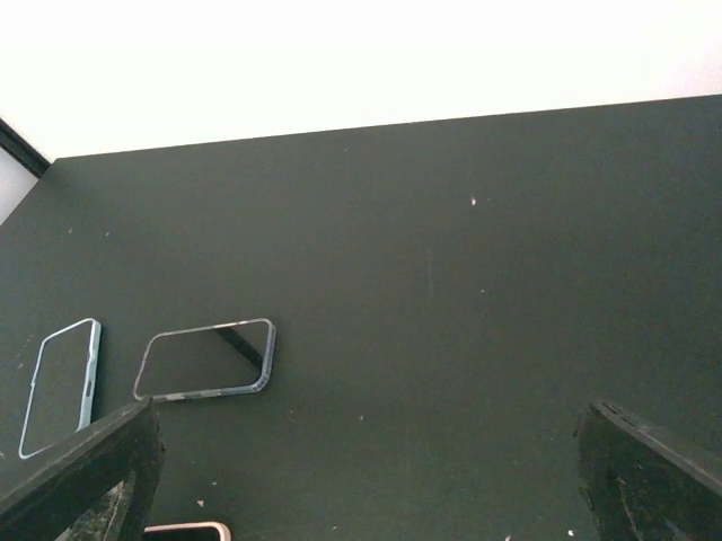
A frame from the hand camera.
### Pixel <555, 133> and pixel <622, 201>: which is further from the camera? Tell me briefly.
I'd go with pixel <555, 133>.

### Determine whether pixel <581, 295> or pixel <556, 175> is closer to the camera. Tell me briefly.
Pixel <581, 295> is in front.

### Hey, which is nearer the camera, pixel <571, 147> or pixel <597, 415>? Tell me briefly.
The nearer one is pixel <597, 415>.

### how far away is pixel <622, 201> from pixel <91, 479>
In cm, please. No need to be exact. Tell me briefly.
Estimated: 46 centimetres.

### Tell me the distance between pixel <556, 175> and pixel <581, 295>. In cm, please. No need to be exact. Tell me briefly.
Around 15 centimetres.

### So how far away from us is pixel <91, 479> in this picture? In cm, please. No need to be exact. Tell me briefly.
Its depth is about 7 centimetres.

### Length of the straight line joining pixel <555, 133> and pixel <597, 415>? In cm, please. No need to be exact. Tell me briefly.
About 48 centimetres apart.

